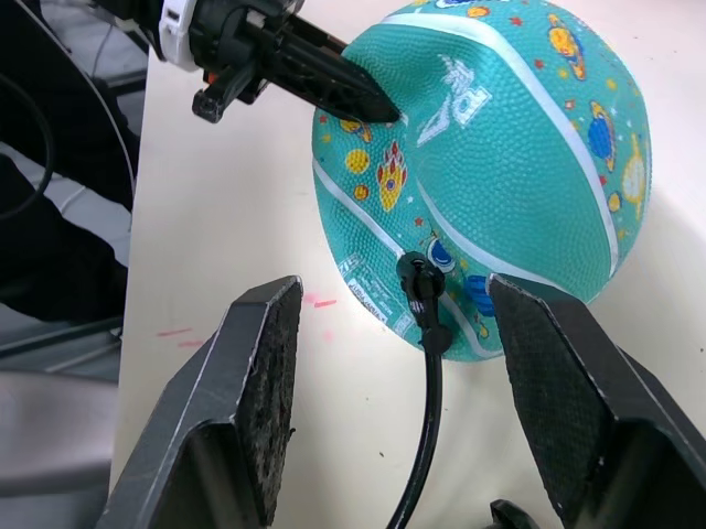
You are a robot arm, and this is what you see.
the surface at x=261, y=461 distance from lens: 6.6 centimetres
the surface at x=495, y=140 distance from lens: 16.0 centimetres
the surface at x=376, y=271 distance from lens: 23.7 centimetres
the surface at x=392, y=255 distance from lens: 23.1 centimetres
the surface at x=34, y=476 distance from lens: 34.6 centimetres
